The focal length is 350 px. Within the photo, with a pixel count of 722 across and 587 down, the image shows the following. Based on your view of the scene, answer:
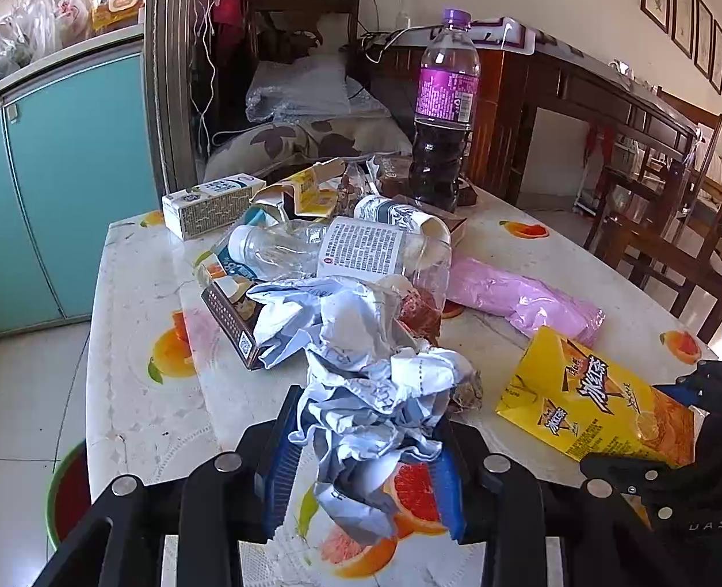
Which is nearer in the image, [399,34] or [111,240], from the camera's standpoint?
[111,240]

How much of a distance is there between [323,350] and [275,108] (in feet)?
2.625

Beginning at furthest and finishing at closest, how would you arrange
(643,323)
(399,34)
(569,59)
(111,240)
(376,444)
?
(399,34), (569,59), (111,240), (643,323), (376,444)

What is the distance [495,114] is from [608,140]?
1.609 m

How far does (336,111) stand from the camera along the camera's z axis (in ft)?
2.435

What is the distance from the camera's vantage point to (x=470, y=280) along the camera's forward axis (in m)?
0.272

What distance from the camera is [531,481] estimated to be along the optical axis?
66 mm

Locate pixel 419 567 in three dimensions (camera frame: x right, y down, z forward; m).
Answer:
(0.025, 0.119, 0.119)

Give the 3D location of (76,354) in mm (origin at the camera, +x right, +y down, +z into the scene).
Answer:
(-797, 160, 741)

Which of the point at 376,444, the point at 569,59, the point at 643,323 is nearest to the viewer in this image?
the point at 376,444

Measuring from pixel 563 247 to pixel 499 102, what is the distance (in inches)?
10.78

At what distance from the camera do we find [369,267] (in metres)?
0.226

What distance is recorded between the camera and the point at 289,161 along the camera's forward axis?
732mm

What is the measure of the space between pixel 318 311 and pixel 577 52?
684 mm

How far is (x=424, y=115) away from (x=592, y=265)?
26.4cm

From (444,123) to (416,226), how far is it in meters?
0.153

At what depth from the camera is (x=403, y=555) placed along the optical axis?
4.88 inches

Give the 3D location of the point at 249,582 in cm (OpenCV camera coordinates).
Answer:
(-4.8, 12.1, 10.7)

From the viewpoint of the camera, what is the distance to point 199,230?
1.108 ft

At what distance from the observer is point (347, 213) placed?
1.091 feet

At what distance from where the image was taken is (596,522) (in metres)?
0.050

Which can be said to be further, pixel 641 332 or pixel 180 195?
pixel 180 195

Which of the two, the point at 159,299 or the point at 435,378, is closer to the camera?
the point at 435,378
